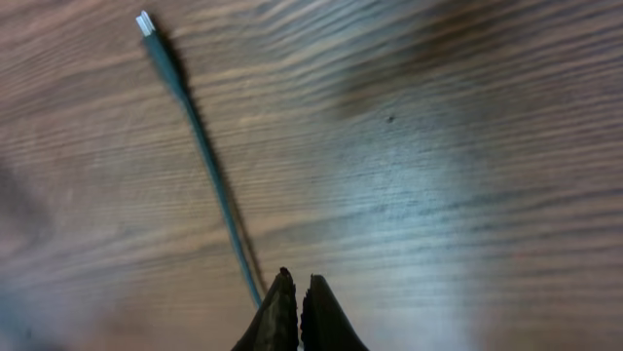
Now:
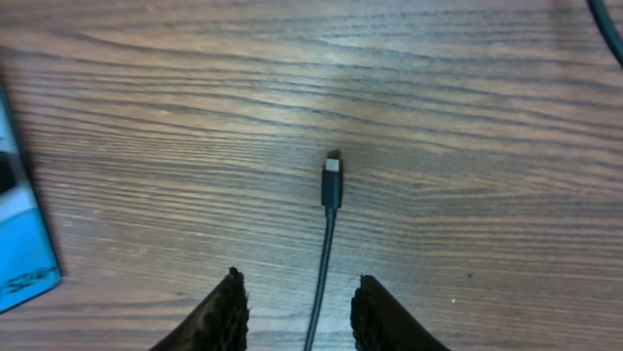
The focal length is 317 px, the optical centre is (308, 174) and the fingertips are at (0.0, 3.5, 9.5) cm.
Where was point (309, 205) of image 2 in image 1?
[159, 94]
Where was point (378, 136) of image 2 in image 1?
out of view
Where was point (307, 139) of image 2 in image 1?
[104, 6]
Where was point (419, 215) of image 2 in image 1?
[283, 56]
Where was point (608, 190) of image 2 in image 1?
out of view
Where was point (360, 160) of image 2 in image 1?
[176, 5]
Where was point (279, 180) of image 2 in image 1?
[117, 76]
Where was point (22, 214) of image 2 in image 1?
out of view
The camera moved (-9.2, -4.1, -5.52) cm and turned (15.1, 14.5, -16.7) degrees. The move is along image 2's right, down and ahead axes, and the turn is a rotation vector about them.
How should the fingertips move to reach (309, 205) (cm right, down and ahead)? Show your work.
In image 1: (159, 94)
Lens distortion: small
Without the rotation = (159, 94) rotated by (-15.1, -14.5, 16.7) degrees = (80, 117)
Parallax in x = 80 - 309 = -229 px
Pixels from centre = 80 - 308 = -228 px
Depth = (focal length * move right - pixels from centre * move ahead) / parallax = (317 * (-9.2) - (-228) * (-5.52)) / (-229) = (-2916.4 - 1258.56) / (-229) = -4174.96 / (-229) = 18.2 cm
Right of the camera = (x - centre x) * depth / focal length = (309 - 308) * 18.2 / 317 = 0.1 cm
Down from the camera = (y - centre y) * depth / focal length = (205 - 174) * 18.2 / 317 = 1.8 cm
Offset = (right, down, depth) - fingertips = (0.1, 1.8, 18.2) - (0.0, 3.5, 9.5) = (0.1, -1.7, 8.7) cm
Would closing now pinch that exact spot? no
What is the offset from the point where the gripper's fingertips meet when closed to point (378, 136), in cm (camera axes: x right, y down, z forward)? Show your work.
In image 1: out of view, so can't triangulate
Estimated depth ~ 17.0 cm
Right of the camera = (x - centre x) * depth / focal length = (378 - 308) * 17.0 / 317 = 3.8 cm
Down from the camera = (y - centre y) * depth / focal length = (136 - 174) * 17.0 / 317 = -2.0 cm
Offset = (right, down, depth) - fingertips = (3.8, -2.0, 17.0) - (0.0, 3.5, 9.5) = (3.8, -5.5, 7.5) cm
Would closing now pinch that exact spot? no
